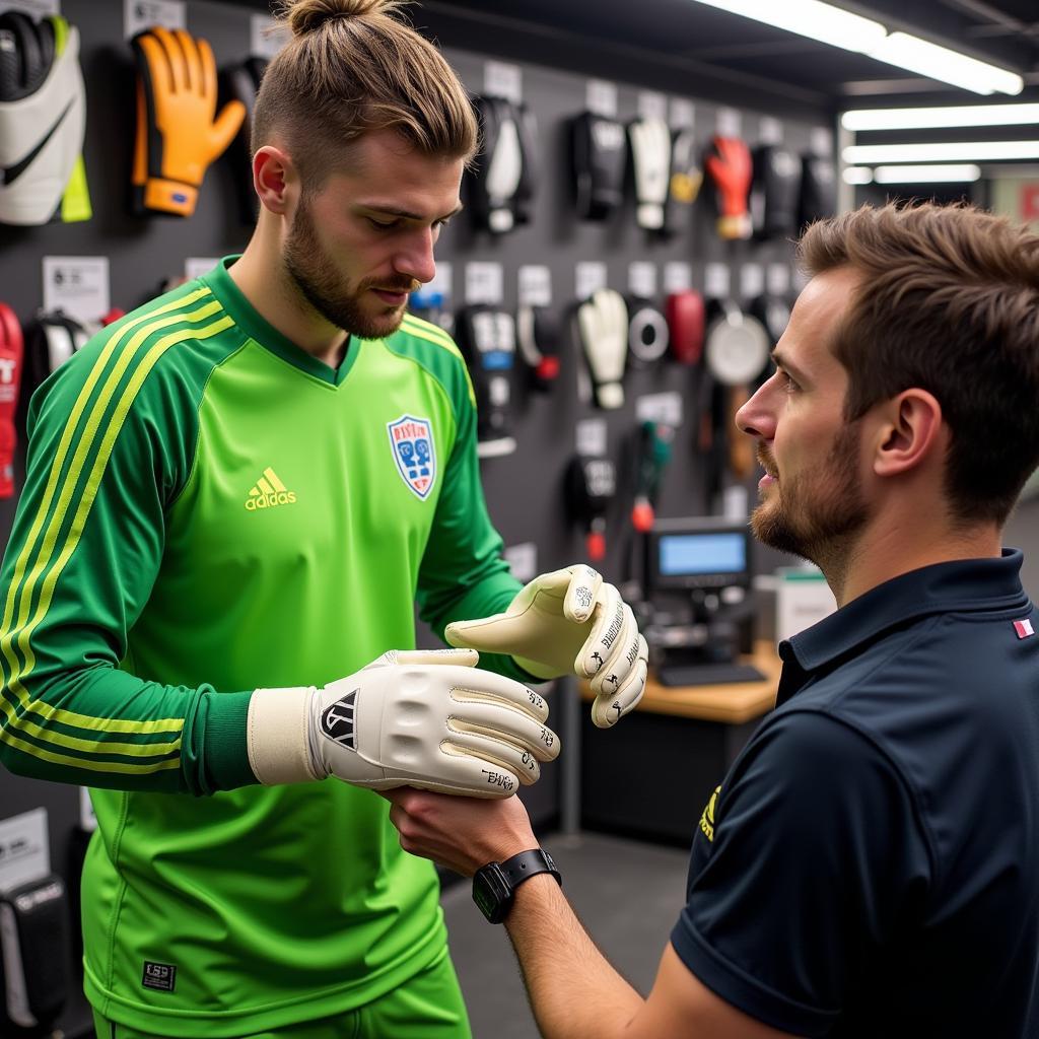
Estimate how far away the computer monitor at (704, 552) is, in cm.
443.0
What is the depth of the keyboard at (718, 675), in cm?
431.6
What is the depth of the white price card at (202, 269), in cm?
310.5
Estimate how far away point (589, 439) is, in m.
4.566
